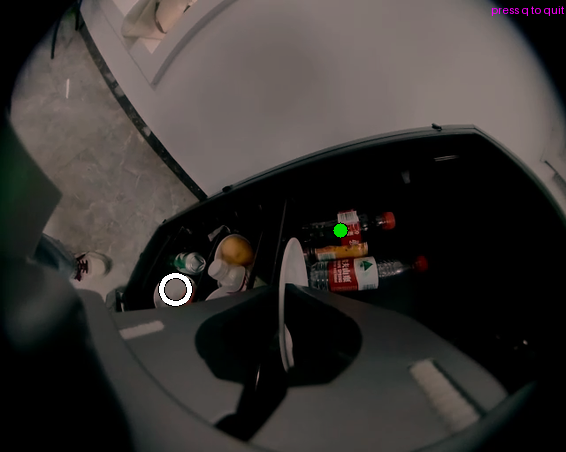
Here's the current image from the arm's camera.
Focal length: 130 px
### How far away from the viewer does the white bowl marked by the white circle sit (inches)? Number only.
13.2

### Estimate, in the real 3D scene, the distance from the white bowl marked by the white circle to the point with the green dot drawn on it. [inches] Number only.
19.6

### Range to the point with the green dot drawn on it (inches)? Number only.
7.9

